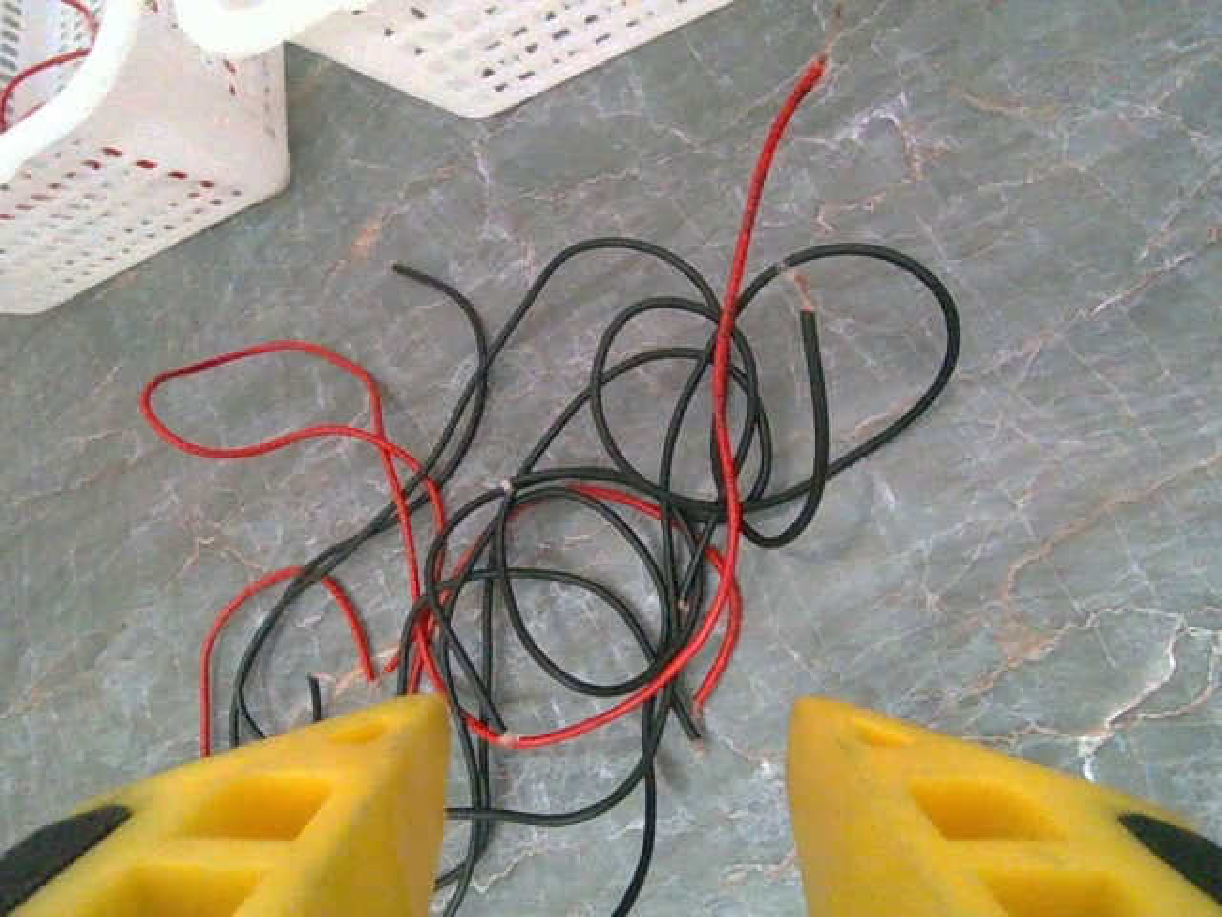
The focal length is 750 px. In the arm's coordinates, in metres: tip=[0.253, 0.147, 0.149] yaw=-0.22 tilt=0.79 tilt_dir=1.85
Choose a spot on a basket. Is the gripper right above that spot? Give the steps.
Basket: pixel (146, 142)
Going straight down, the gripper lands at: (826, 669)
Error right in the picture ≈ -0.220 m
Error up in the picture ≈ 0.187 m
Picture right, in the arm's axes = (cos(yaw), sin(yaw)) = (cos(-0.22), sin(-0.22)) = (0.976, -0.218)
Picture up, in the arm's axes = (-sin(yaw), cos(yaw)) = (0.218, 0.976)
Move = error right × picture right + error up × picture up = -0.220 × (0.976, -0.218) + 0.187 × (0.218, 0.976) = (-0.174, 0.230) m
Target = tip + move = (0.253, 0.147) + (-0.174, 0.230) = (0.079, 0.377) m
Distance to move = √((-0.174)² + 0.230²) = 0.288 m
Lined up (within 0.02 m)? 0.288 ≥ 0.02, so no
